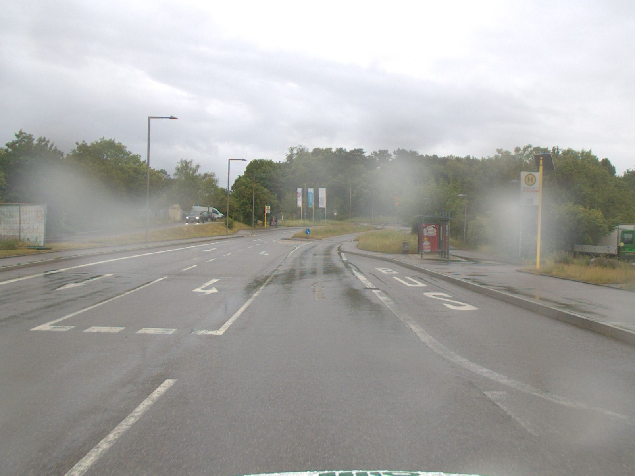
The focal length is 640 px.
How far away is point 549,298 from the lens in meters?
12.7

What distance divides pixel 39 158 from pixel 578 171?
1828 inches

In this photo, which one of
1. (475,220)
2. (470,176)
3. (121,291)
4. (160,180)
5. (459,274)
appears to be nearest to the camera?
(121,291)

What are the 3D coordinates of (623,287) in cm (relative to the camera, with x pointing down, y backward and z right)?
(110, -1463, 708)

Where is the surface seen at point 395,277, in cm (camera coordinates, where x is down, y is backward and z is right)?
(116, -1948, 238)

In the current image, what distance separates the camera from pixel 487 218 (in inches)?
2022

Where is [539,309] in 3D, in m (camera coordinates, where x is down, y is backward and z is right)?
(1.30, -12.15, 4.26)

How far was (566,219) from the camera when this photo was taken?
130 ft

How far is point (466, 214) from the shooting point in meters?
56.8

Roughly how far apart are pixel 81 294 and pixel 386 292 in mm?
6657

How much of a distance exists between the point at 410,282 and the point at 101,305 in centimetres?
914

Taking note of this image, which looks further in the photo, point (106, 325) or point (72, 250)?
point (72, 250)

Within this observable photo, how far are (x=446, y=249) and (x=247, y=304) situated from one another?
2575 cm

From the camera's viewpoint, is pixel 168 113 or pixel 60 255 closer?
pixel 60 255

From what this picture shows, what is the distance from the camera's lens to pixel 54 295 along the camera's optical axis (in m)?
12.9

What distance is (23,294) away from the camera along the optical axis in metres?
12.7

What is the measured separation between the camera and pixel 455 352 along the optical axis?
783cm

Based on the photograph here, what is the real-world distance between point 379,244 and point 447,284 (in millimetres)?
26757

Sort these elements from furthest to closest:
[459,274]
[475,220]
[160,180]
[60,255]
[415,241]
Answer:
[160,180], [475,220], [415,241], [60,255], [459,274]

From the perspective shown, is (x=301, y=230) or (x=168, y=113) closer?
(x=168, y=113)

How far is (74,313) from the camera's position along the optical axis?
10411 mm

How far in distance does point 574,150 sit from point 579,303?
175ft

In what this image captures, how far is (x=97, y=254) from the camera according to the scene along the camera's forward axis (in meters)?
25.3
